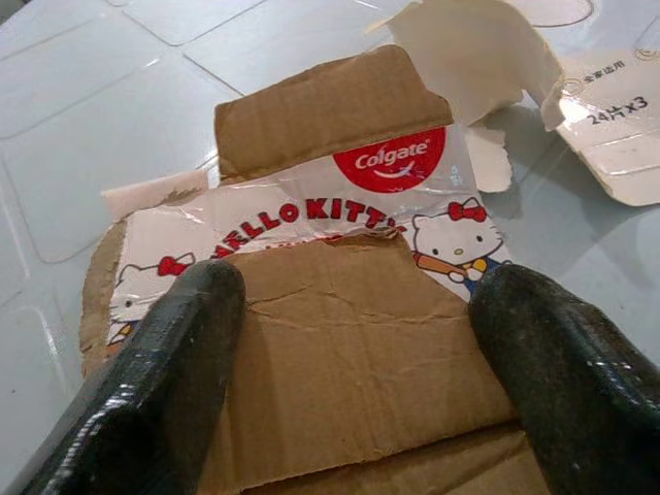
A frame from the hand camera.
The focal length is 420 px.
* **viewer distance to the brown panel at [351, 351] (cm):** 9.7
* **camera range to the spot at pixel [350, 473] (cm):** 8.3
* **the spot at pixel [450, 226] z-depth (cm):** 11.8
